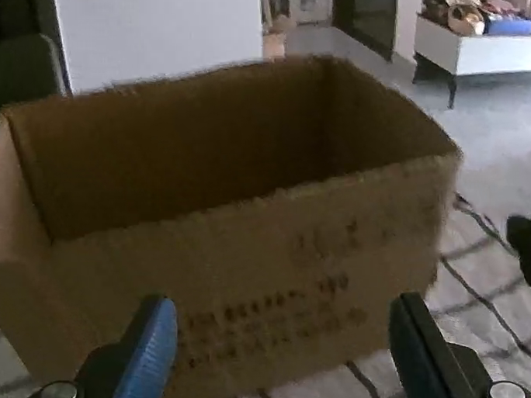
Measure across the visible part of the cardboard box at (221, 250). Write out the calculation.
Actual size ≈ 19.8 cm
Edge pixels: (191, 76), (247, 393)
Size in the image = √((247 - 191)² + (393 - 76)²) = 322 px
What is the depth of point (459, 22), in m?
2.027
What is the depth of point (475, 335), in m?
0.299
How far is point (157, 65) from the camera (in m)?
1.343
